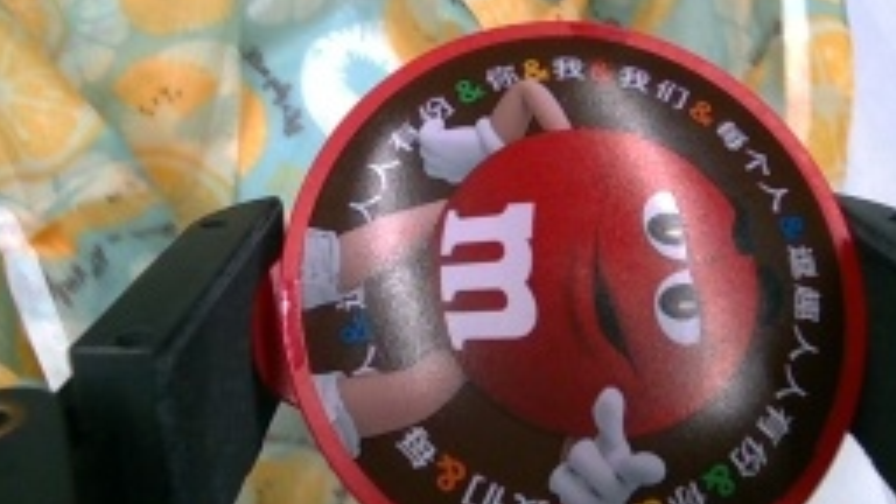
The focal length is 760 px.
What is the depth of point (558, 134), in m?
0.085
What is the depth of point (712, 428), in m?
0.079
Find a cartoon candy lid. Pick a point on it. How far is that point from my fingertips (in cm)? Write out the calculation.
Where the fingertips would meet: pixel (541, 233), depth ≈ 11.2 cm
Cartoon candy lid: pixel (572, 302), depth ≈ 8.1 cm
Ahead = object depth − fingertip depth = 8.1 − 11.2 = -3.1 cm
Right of the fingertips ≈ 0.1 cm
Down from the fingertips ≈ 0.6 cm
Total distance = √(ahead² + right² + down²) = √((-3.1)² + 0.1² + 0.6²) = 3.2 cm
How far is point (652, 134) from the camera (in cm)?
8.5
